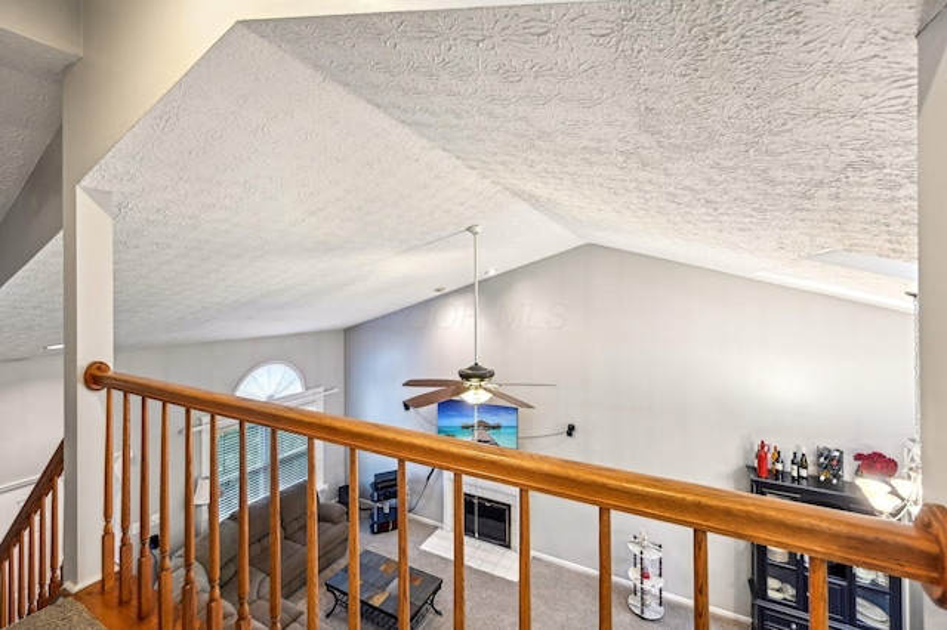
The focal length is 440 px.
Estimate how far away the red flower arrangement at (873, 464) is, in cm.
379.3
